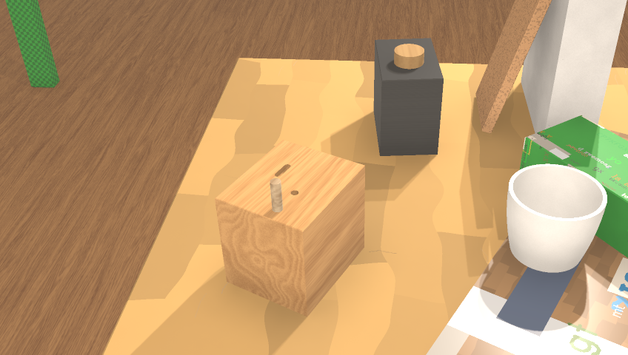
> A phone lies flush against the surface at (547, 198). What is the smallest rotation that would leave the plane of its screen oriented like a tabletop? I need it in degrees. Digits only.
82
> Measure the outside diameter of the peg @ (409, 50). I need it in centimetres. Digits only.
2.6
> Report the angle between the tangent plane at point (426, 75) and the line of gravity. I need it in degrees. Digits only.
89
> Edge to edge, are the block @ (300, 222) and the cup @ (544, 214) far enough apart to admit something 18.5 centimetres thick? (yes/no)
No
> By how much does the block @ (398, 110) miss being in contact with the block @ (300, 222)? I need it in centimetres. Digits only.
11.4
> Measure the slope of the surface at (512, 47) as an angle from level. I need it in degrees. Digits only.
75
